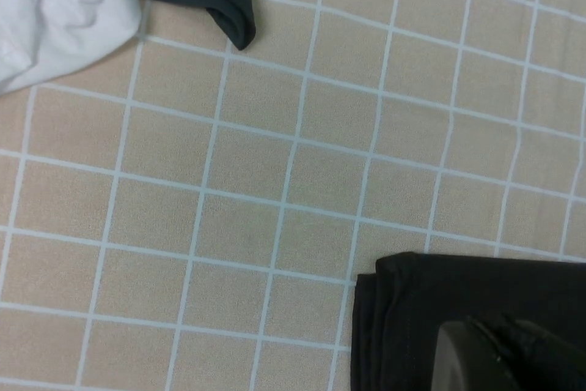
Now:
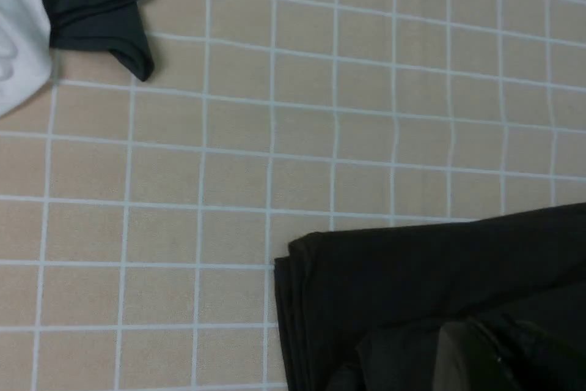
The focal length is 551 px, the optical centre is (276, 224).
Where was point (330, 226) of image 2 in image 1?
[426, 246]
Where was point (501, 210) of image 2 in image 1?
out of view
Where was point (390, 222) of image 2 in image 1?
[495, 251]
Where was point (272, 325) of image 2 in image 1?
[343, 348]
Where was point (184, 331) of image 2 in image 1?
[247, 341]
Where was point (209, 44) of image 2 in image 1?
[320, 14]
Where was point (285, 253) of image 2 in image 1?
[371, 269]
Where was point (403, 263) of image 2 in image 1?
[501, 298]
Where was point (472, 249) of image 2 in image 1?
[581, 293]
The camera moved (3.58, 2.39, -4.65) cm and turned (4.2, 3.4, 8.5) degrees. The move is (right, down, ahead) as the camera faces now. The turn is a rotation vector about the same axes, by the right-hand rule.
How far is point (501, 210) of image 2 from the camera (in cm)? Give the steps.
Match in image 1: out of view, so can't triangulate
Depth by eye ≈ 43.4 cm
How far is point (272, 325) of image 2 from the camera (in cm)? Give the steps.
Match in image 1: (343, 348)
Lens distortion: small
With the camera's turn undone = (343, 348) rotated by (-4.2, -3.4, -8.5) degrees = (332, 381)
Parallax in x = 332 - 272 = 60 px
Pixels from centre = 332 - 276 = 56 px
Depth = (focal length × move right - pixels from centre × move ahead) / parallax = (551 × 3.58 - 56 × (-4.65)) / 60 = (1972.58 - (-260.4)) / 60 = 2232.98 / 60 = 37.2 cm
